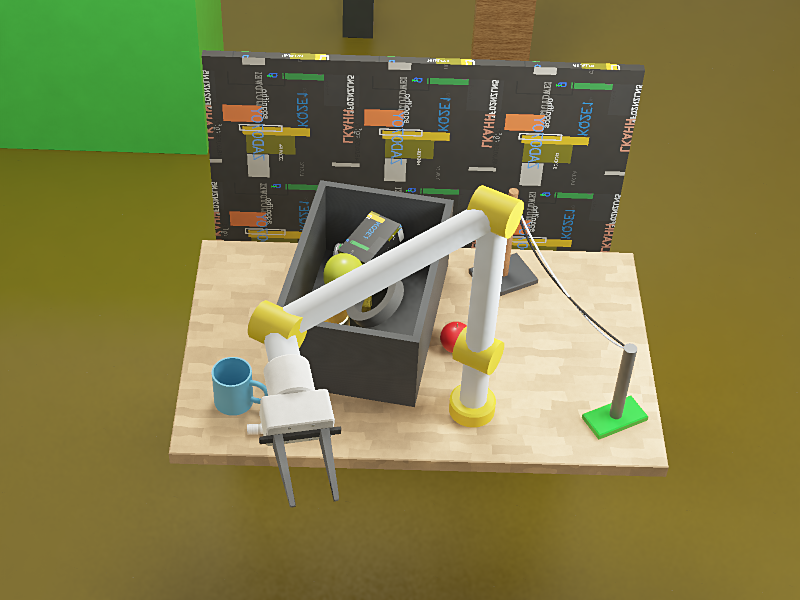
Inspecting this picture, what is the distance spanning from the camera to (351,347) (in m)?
2.405

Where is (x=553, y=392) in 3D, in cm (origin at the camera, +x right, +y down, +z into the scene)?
(28.0, 16.9, 252.2)

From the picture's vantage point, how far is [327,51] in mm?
4535

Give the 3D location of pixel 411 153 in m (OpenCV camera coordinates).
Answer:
(0.024, -0.311, 2.934)

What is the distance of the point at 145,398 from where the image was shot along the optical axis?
3458 millimetres

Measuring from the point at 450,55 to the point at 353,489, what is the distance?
180.0 centimetres

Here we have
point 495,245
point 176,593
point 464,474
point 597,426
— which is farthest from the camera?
point 464,474

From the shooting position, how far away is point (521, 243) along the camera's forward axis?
10.224ft

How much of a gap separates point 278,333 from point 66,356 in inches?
64.39

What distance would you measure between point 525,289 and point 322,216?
0.422m

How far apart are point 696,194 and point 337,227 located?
1.708m

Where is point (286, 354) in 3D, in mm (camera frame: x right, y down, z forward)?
(-167, 80, 2040)

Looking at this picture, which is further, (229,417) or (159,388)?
(159,388)

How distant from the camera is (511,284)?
269.6 cm

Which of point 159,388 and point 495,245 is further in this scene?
point 159,388

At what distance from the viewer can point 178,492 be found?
325.7cm

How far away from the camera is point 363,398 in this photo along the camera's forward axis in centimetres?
249.4

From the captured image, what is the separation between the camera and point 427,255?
2.109 metres

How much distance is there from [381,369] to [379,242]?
274 millimetres

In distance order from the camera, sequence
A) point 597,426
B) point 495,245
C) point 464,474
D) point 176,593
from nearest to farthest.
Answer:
1. point 495,245
2. point 597,426
3. point 176,593
4. point 464,474

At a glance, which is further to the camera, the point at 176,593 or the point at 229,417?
the point at 176,593

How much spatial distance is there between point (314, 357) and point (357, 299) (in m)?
0.368

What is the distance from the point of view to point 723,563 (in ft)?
10.406
